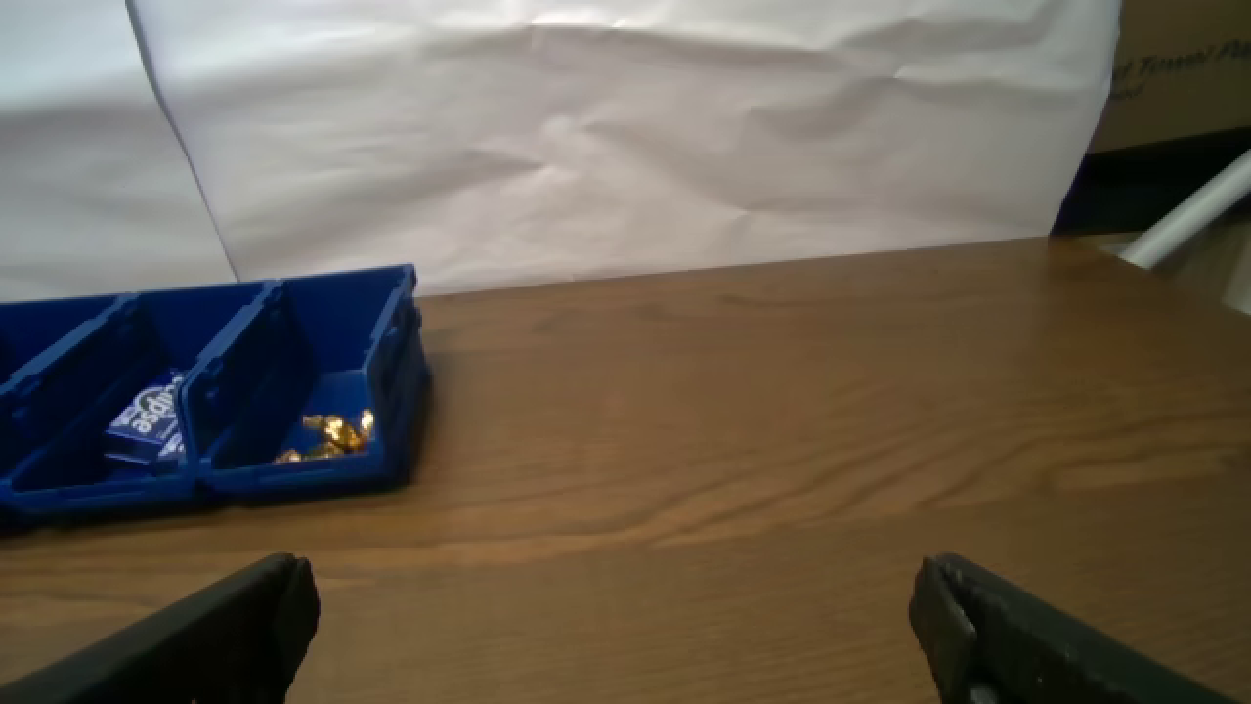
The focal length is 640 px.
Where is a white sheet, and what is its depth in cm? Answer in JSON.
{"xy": [589, 137], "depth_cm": 53.1}
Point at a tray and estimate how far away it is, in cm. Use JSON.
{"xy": [217, 382], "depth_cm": 35.2}
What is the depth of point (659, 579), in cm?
30.7
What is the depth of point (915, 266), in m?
0.609
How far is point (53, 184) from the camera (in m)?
0.513
